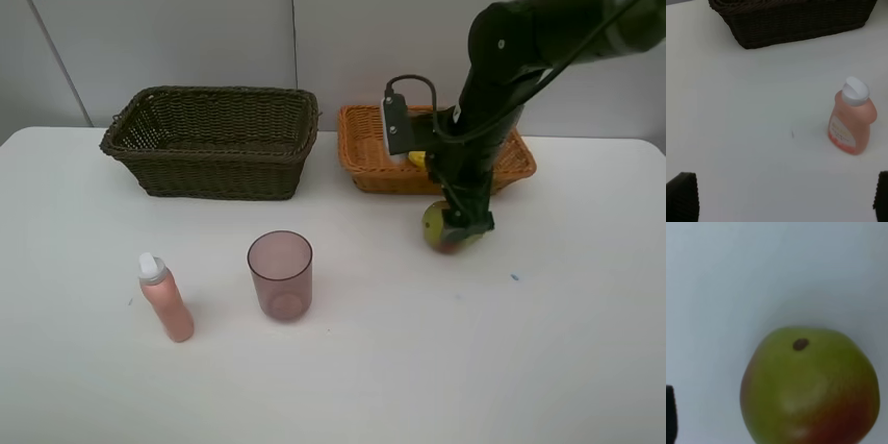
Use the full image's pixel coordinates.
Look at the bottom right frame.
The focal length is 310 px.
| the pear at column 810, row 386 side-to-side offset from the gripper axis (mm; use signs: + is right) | +5 |
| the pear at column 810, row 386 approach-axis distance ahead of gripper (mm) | 19 |
